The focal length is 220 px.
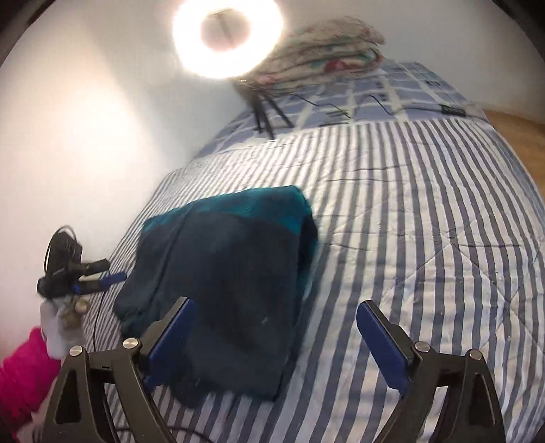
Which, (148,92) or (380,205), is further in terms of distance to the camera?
(148,92)

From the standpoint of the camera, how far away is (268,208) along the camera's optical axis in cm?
22.2

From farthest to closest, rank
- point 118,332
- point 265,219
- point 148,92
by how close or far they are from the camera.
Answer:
point 148,92, point 118,332, point 265,219

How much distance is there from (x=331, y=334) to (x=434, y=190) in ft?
0.721

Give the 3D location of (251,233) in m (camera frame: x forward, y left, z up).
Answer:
(0.209, 0.020, -0.012)

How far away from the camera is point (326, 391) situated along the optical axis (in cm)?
13.7

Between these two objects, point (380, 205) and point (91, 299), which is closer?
point (380, 205)

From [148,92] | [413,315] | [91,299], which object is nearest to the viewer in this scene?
[413,315]

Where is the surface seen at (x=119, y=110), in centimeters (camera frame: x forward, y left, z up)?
(54.6, 53.0, 40.2)

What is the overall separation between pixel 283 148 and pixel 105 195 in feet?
1.862

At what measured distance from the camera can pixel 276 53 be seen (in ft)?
2.685

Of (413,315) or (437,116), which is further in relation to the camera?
(437,116)

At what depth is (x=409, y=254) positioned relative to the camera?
0.620ft

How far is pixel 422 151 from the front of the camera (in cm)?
28.2

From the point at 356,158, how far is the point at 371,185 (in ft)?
0.268

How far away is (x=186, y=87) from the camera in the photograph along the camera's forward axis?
0.762 metres

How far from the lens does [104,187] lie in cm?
53.5

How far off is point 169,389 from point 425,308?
0.293m

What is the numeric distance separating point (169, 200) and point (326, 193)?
0.451 metres

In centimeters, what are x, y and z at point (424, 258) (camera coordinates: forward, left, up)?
(17.7, -15.3, -3.4)

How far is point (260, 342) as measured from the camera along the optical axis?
0.164m

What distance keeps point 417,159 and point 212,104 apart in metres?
0.918

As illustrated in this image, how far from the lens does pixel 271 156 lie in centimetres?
47.6
